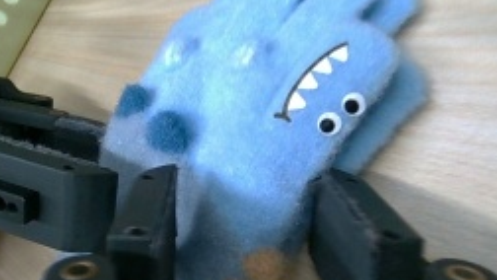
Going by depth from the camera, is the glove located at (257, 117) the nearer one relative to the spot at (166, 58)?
Yes.
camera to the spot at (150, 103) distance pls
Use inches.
~5.2 inches.
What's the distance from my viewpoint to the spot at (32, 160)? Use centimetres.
~10.6 centimetres.
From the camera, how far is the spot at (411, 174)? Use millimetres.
~108 millimetres.
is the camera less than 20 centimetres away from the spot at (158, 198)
Yes.
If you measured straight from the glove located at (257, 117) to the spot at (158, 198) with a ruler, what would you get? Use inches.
~1.7 inches.
